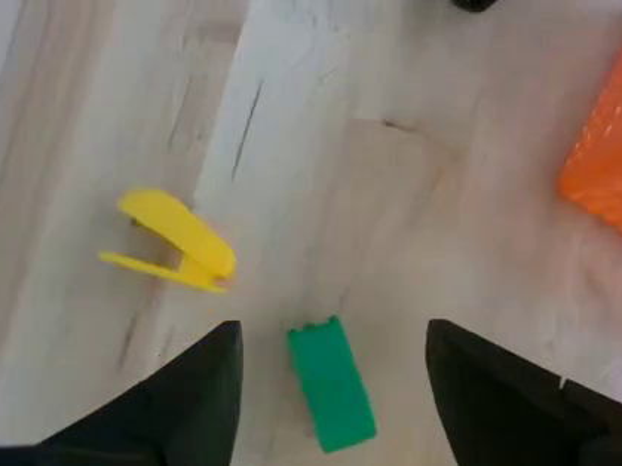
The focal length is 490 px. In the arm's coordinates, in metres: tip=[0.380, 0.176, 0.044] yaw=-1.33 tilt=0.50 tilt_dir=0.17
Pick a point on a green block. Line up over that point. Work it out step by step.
Green block: at (330, 389)
Spot straight below the gripper: (332, 344)
Error right in the image ≈ 0.000 m
Error up in the image ≈ -0.013 m
Image right, in the arm's axes = (cos(yaw), sin(yaw)) = (cos(-1.33), sin(-1.33)) = (0.238, -0.971)
Image up, in the arm's axes = (-sin(yaw), cos(yaw)) = (0.971, 0.238)
Move = error right · image right + error up · image up = 0.000 · (0.238, -0.971) + (-0.013) · (0.971, 0.238) = (-0.013, -0.003) m
New position = tip + move = (0.380, 0.176) + (-0.013, -0.003) = (0.367, 0.173) m
Length of the move = √((-0.013)² + (-0.003)²) = 0.013 m
Lined up already (within 0.02 m)? 0.013 < 0.02, so yes
